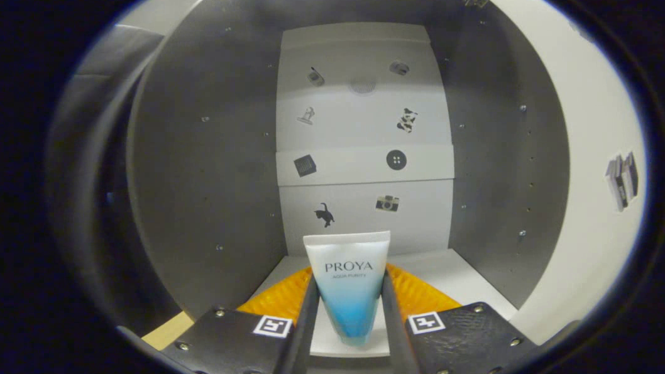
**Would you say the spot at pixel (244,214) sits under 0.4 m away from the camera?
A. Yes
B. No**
A.

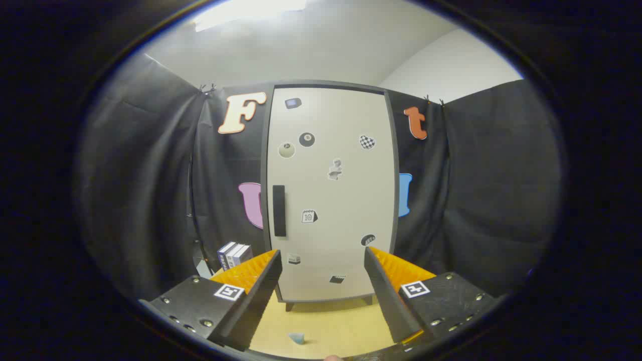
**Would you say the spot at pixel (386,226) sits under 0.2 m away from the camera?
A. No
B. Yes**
A.

